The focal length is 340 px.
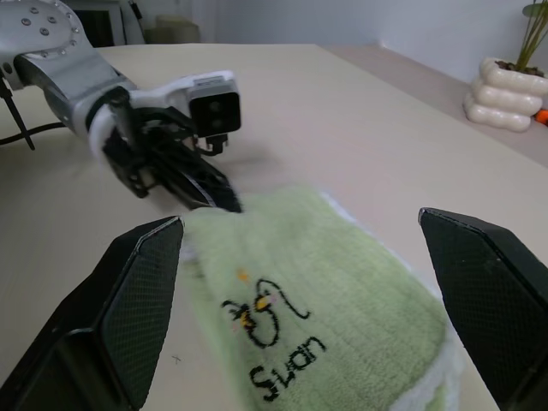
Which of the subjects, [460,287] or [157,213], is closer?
[460,287]

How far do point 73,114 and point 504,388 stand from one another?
27.1cm

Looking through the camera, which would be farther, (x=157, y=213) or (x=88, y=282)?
(x=157, y=213)

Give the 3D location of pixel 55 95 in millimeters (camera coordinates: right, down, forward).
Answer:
(-155, -78, 241)

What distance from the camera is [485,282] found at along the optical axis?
0.07 m

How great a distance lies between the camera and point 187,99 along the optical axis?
0.24 m

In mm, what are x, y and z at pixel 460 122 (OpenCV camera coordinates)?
(282, -121, 505)

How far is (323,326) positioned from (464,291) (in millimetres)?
123

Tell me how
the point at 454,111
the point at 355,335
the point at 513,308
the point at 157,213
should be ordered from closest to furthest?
the point at 513,308 → the point at 355,335 → the point at 157,213 → the point at 454,111

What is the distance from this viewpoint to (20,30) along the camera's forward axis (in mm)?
231

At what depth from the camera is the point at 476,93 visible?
1.689ft

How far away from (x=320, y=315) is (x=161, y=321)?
0.13 m

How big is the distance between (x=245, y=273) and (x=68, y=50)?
8.15 inches

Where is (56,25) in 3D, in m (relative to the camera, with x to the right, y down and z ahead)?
(-0.156, -0.130, 0.244)

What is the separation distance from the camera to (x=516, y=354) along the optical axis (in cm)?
6.3

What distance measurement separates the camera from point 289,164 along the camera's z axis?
1.111 ft

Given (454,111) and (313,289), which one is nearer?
(313,289)

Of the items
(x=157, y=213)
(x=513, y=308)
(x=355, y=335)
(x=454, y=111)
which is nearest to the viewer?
(x=513, y=308)

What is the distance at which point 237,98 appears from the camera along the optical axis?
0.813ft

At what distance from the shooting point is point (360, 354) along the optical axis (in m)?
0.18

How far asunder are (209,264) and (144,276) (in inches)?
5.82

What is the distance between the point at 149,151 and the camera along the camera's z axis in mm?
227

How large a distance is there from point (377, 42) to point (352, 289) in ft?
2.58
